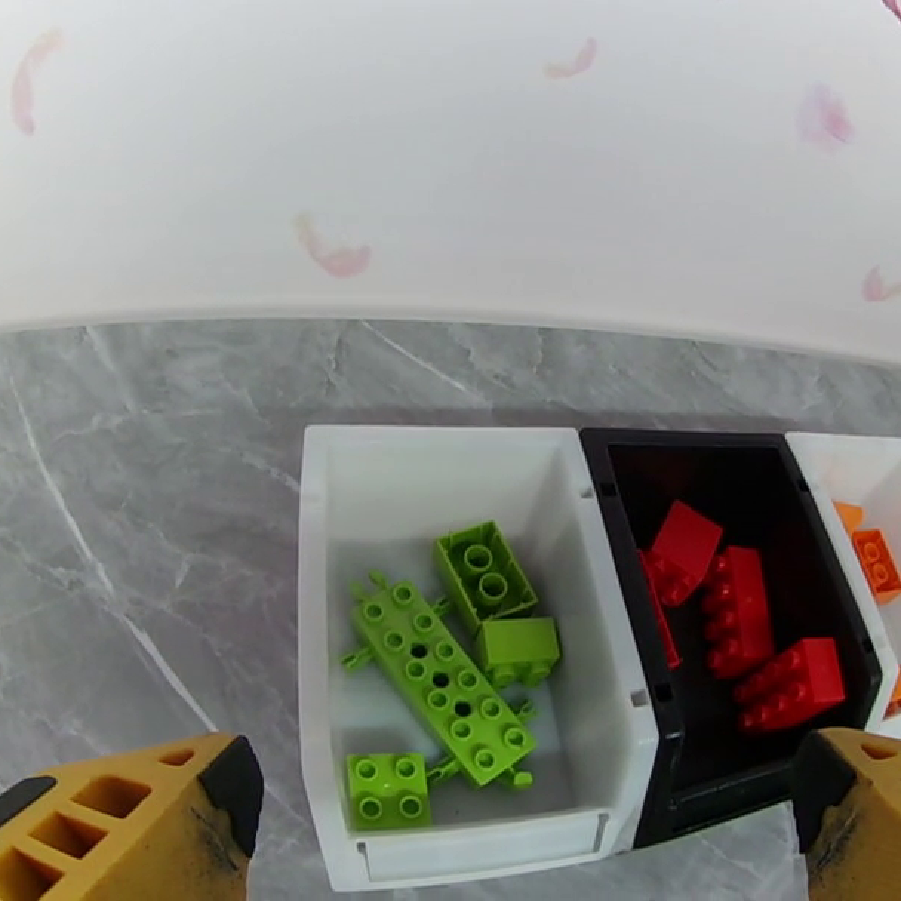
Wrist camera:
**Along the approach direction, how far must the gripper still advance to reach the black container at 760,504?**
The forward offset of the black container from the gripper's fingertips along the gripper's pointing direction is 21.6 cm.

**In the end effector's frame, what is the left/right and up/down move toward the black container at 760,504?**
To center the black container at 760,504 on the tool axis, the gripper moves 12.3 cm to the right and 7.9 cm down.

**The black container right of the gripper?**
yep

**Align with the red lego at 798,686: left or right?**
The lateral correction needed for the red lego at 798,686 is to the right.

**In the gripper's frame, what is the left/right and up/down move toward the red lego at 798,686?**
Aligning the claw with the red lego at 798,686 in the tool frame takes 11.8 cm to the right and 11.5 cm down.

